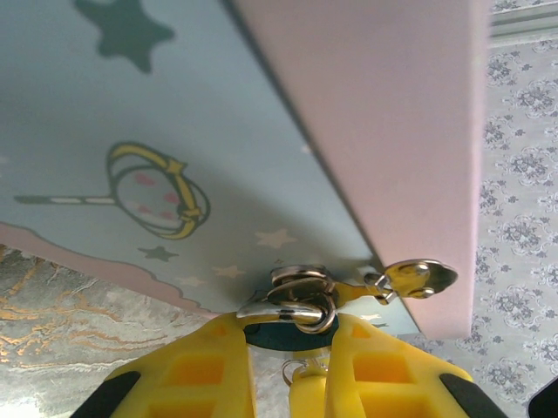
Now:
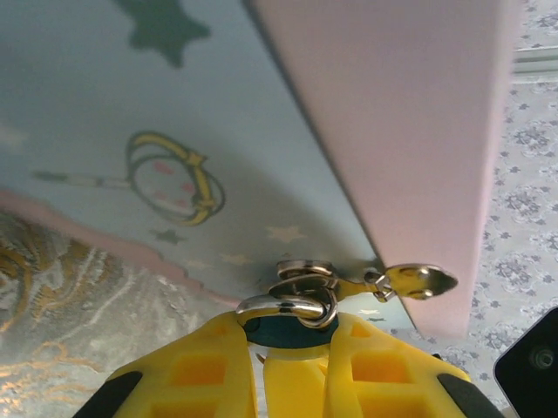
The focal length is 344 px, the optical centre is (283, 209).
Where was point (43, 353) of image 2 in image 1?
[68, 300]
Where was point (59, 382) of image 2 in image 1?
[85, 328]
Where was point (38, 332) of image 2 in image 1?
[62, 280]
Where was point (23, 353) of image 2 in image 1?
[50, 298]
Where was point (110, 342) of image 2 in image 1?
[127, 294]
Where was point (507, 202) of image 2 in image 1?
[513, 166]
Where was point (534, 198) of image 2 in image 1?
[541, 159]
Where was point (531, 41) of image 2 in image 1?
out of view
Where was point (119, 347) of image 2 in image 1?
[136, 300]
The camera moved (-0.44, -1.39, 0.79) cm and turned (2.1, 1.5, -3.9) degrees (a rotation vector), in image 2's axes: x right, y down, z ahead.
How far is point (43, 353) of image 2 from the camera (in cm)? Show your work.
Same point in image 1: (68, 300)
Lens distortion: small
With the camera's turn undone = (68, 300) rotated by (-2.1, -1.5, 3.9) degrees = (47, 300)
Shift in y = 300 - 353 = -53 px
Pixels from centre = 300 - 209 = 91 px
Depth = (focal length * move down - pixels from centre * move ahead) / shift = (344 * (-1.39) - 91 * 0.79) / (-53) = (-478.16 - 71.89) / (-53) = -550.05 / (-53) = 10.4 cm
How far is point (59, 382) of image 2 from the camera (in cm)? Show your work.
Same point in image 1: (85, 328)
Lens distortion: small
With the camera's turn undone = (85, 328) rotated by (-2.1, -1.5, 3.9) degrees = (62, 330)
Shift in y = 330 - 382 = -52 px
Pixels from centre = 330 - 209 = 121 px
Depth = (focal length * move down - pixels from centre * move ahead) / shift = (344 * (-1.39) - 121 * 0.79) / (-52) = (-478.16 - 95.59) / (-52) = -573.75 / (-52) = 11.0 cm
